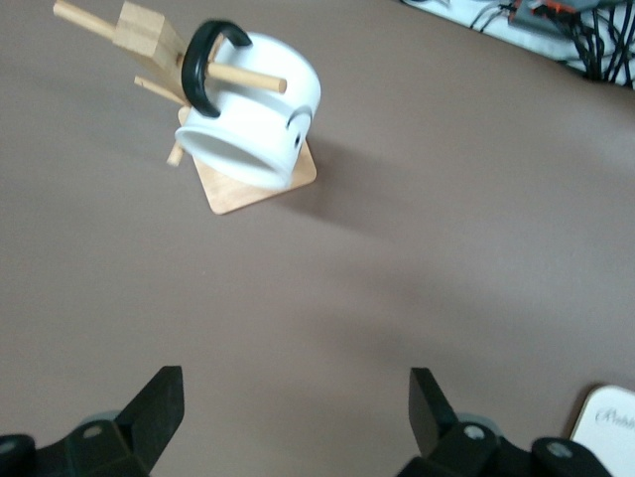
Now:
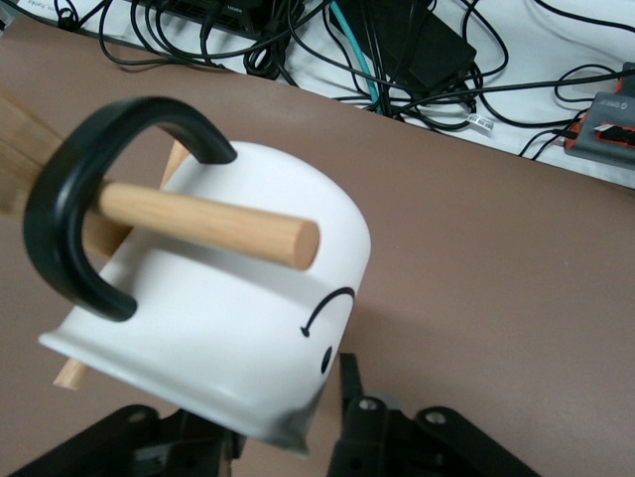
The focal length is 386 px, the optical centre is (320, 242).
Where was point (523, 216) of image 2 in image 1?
[462, 79]
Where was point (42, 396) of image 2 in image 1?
[119, 202]
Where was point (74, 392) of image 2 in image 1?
[140, 200]
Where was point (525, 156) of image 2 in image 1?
[474, 28]
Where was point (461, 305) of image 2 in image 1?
[406, 146]
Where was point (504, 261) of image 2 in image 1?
[441, 115]
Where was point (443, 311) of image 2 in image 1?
[392, 150]
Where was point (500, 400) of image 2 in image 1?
[424, 211]
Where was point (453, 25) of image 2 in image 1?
out of view
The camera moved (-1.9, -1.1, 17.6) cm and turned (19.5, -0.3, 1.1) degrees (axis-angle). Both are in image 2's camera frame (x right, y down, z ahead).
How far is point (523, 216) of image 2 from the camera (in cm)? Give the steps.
Match in image 1: (462, 79)
Lens distortion: small
With the camera's turn undone = (462, 79) rotated by (-19.5, 0.3, -1.1) degrees = (451, 217)
Disparity in x = 451 - 523 = -72 px
Pixels from centre = 451 - 320 = 131 px
Depth = (focal length × move right - pixels from centre × move ahead) / disparity = (386 × (-1.9) - 131 × 17.6) / (-72) = (-733.4 - 2305.6) / (-72) = -3039 / (-72) = 42.2 cm
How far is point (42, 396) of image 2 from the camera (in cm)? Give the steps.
Match in image 1: (119, 202)
Lens distortion: small
With the camera's turn undone = (119, 202) rotated by (-19.5, 0.3, -1.1) degrees = (117, 339)
Disparity in x = 117 - 42 = 75 px
Pixels from centre = 117 - 320 = -203 px
Depth = (focal length × move right - pixels from centre × move ahead) / disparity = (386 × (-1.9) - (-203) × 17.6) / 75 = (-733.4 - (-3572.8)) / 75 = 2839.4 / 75 = 37.9 cm
